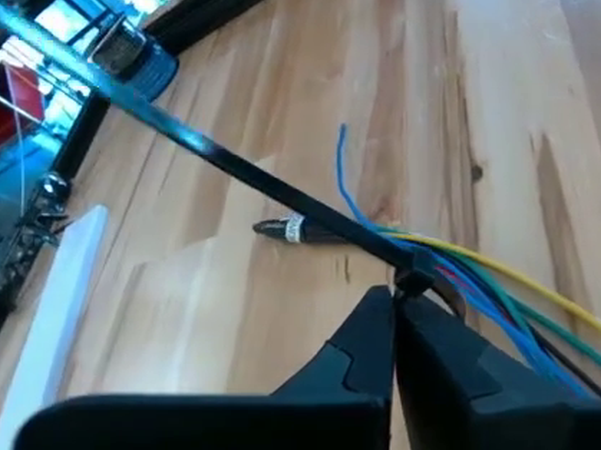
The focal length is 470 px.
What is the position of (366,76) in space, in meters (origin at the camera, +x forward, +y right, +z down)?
(0.301, 0.043, -0.096)

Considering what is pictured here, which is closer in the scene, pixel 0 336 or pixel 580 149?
pixel 580 149

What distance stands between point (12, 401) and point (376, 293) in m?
0.341

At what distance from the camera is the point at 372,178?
0.248 meters

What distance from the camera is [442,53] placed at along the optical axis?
0.266 meters

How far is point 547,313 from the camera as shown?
156 millimetres

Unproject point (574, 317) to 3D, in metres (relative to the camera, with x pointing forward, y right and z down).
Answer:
(0.150, 0.094, 0.032)

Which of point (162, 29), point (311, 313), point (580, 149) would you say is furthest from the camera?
point (162, 29)

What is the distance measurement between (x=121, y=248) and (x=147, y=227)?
0.097 ft

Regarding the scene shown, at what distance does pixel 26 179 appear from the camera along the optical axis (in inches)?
138.21

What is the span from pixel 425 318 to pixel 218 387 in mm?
177

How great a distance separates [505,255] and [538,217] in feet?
0.067

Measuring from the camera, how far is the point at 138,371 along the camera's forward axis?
0.935 feet

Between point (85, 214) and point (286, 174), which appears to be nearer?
point (286, 174)

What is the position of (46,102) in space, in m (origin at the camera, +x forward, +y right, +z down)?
(3.550, -1.831, -0.888)

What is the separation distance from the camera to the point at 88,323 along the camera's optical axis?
0.351m

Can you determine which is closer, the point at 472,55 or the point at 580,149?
the point at 580,149

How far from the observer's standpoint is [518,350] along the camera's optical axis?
0.154m

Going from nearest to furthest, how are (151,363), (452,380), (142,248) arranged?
(452,380) < (151,363) < (142,248)

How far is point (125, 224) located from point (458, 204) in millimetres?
291

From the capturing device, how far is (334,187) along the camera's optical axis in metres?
0.262

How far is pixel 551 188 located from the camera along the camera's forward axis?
0.180 meters

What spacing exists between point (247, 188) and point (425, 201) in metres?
0.136
